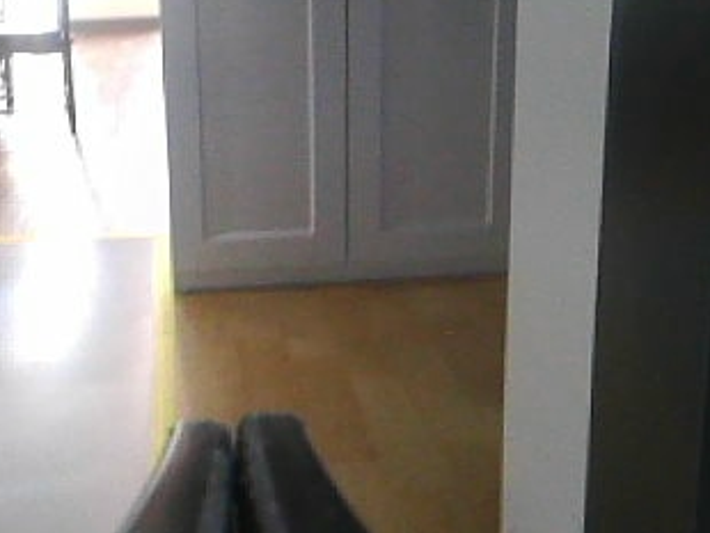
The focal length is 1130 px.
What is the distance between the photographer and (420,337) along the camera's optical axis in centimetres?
235.2

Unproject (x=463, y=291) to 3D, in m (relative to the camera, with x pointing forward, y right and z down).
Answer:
(2.577, 0.240, 0.055)

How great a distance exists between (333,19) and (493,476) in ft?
3.522

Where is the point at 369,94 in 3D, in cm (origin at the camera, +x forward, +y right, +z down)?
(250.2, 3.2, -38.2)

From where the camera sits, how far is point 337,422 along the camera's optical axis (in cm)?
202.3

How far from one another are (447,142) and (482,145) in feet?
0.264

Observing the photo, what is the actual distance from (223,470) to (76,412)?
81.03 inches

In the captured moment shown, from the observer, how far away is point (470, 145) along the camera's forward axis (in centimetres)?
258.4

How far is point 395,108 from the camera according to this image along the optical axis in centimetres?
252.2

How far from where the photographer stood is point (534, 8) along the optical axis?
1.442 metres

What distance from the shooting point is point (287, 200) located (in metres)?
2.563

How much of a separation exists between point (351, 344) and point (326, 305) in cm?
22.5

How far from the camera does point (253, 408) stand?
2.078 meters

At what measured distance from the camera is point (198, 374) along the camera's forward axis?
2.220m

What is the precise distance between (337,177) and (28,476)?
101.7 cm

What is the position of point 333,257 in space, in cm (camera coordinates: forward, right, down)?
(260.8, -5.2, -2.2)

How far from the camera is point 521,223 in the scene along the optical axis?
156.1 centimetres
